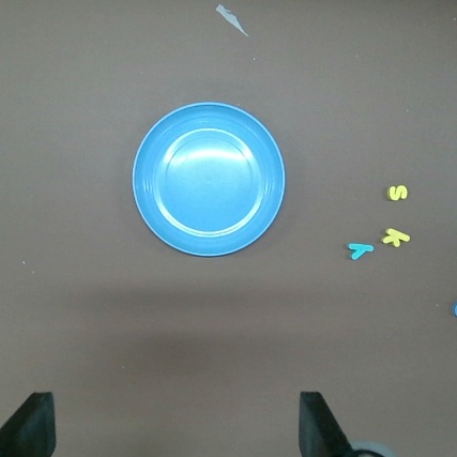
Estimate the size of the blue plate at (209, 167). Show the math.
Real size ≈ 19.6 cm
Edges: (208, 103), (208, 255)
Size in the image = 255 - 103 = 152 px
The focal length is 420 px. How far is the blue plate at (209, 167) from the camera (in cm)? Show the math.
Distance from the camera = focal length × real size / size in the image = 420 × 19.6 / 152 = 54.2 cm
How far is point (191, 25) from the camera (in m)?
0.540
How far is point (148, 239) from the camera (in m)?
0.570
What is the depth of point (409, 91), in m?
0.553
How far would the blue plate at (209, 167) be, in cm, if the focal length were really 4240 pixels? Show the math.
Distance from the camera = focal length × real size / size in the image = 4240 × 19.6 / 152 = 546.7 cm
